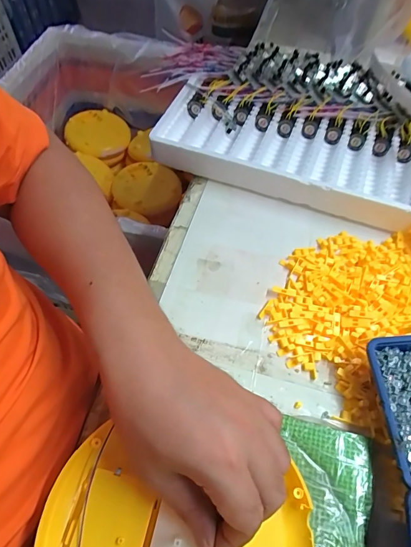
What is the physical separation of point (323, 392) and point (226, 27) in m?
0.985

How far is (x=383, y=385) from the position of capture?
0.951 feet

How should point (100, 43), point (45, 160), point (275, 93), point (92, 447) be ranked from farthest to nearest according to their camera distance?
point (100, 43) → point (275, 93) → point (45, 160) → point (92, 447)

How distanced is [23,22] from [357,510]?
2.452 m

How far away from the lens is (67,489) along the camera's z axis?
9.69 inches

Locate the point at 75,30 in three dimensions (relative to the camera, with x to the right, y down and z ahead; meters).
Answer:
(-0.341, -0.634, 0.974)

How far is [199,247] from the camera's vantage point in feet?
1.367

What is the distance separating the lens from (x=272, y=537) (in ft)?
0.787

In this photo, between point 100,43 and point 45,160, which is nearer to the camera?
point 45,160

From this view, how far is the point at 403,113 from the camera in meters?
0.496

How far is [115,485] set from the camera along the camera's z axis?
24.2 centimetres

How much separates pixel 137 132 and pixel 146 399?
1.081 m

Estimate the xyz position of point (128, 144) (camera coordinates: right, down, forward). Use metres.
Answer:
(-0.236, -0.394, 1.117)

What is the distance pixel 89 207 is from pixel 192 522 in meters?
0.244

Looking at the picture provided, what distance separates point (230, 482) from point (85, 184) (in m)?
0.256

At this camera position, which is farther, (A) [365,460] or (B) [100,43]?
(B) [100,43]

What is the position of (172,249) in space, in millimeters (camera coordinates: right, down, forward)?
(-38, -27, 413)

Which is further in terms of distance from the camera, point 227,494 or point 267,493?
point 267,493

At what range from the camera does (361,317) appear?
0.348 m

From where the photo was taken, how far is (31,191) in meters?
0.294

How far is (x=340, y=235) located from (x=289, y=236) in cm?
6.0

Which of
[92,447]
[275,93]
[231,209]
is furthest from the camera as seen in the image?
[275,93]

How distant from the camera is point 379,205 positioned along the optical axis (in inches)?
15.85
